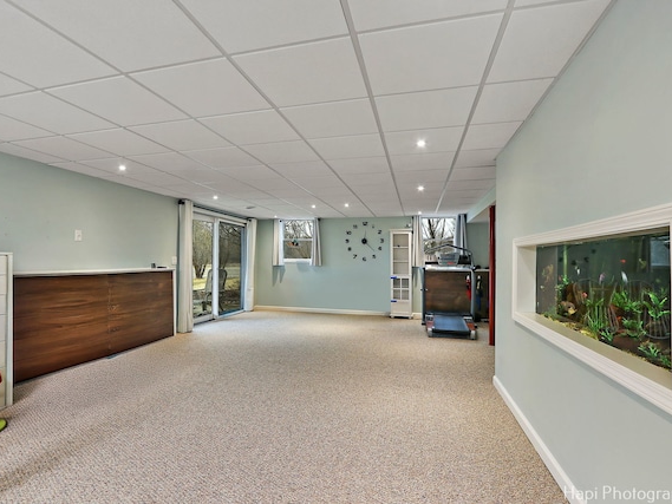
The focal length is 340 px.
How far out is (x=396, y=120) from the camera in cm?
258

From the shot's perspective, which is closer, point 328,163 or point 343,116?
point 343,116

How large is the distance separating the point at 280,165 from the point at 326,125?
4.03 ft

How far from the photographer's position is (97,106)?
2.28 metres

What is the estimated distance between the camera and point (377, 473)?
2.07 m

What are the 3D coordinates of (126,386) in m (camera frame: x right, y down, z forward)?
(-2.13, 1.37, 3.35)

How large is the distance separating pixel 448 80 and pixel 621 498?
215 cm

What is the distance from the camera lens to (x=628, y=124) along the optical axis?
4.50 ft

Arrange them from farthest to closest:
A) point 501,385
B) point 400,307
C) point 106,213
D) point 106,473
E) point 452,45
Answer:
point 400,307, point 106,213, point 501,385, point 106,473, point 452,45

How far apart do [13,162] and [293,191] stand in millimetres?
3231

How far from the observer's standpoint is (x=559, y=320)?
2.36m

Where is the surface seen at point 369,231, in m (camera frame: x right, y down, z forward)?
(0.78, -0.48, 8.13)

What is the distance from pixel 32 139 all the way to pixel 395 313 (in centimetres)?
679

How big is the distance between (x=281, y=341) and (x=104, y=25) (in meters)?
4.58

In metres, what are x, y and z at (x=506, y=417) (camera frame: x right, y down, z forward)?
(1.40, 1.37, 2.83)

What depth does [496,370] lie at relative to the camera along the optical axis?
139 inches

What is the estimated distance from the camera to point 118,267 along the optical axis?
4.65 metres

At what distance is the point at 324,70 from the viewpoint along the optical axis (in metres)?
1.87

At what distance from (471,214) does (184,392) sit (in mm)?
5783

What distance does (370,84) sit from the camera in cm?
204

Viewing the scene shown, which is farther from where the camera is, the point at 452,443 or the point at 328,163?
the point at 328,163

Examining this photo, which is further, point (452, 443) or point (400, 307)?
point (400, 307)

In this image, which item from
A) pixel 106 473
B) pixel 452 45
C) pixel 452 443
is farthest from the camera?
pixel 452 443
